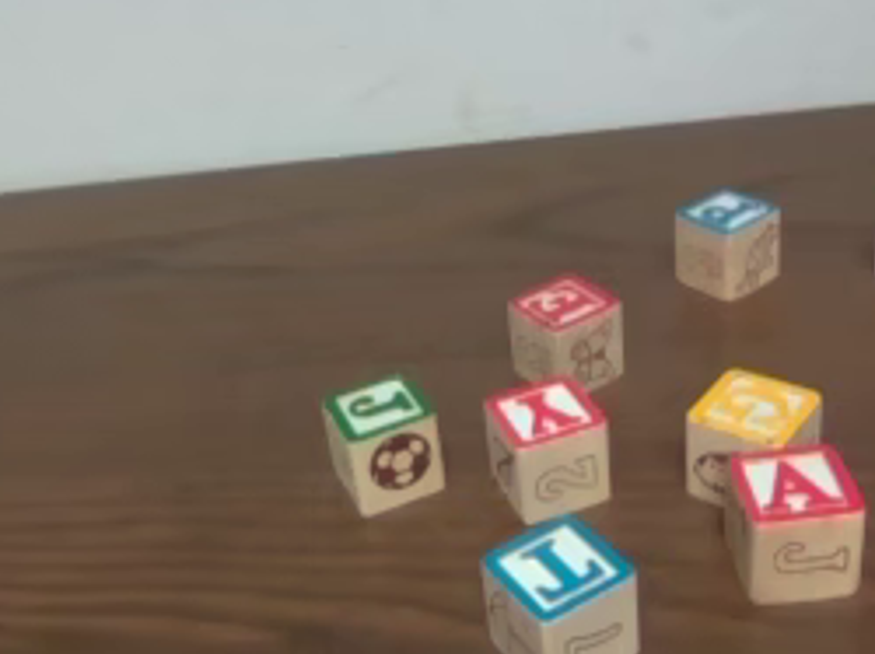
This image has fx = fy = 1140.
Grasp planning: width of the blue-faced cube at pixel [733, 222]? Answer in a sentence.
The real-world width of the blue-faced cube at pixel [733, 222] is close to 3.8 centimeters.
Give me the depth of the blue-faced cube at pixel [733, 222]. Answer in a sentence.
The scene depth at the blue-faced cube at pixel [733, 222] is 43.4 centimeters.
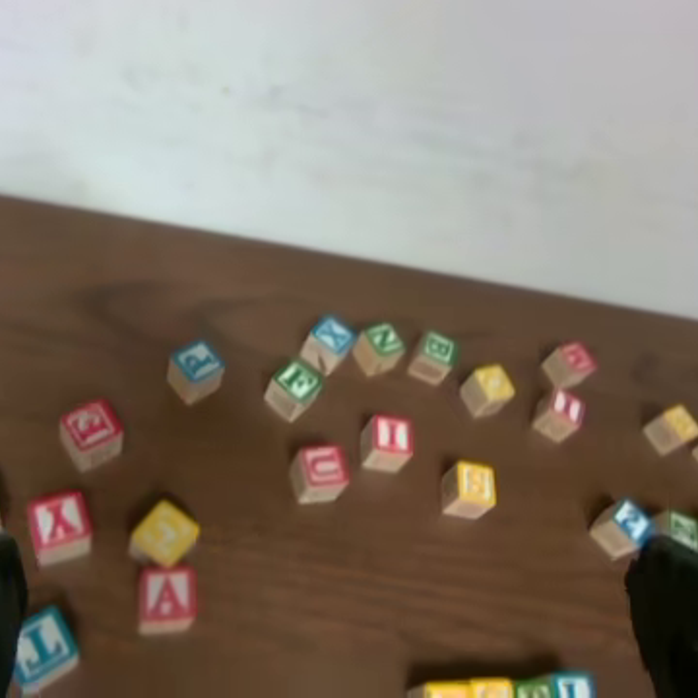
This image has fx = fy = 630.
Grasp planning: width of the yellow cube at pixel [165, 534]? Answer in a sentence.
The real-world width of the yellow cube at pixel [165, 534] is close to 3.4 centimeters.
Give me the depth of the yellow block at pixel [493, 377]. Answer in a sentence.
The scene depth at the yellow block at pixel [493, 377] is 53.5 centimeters.
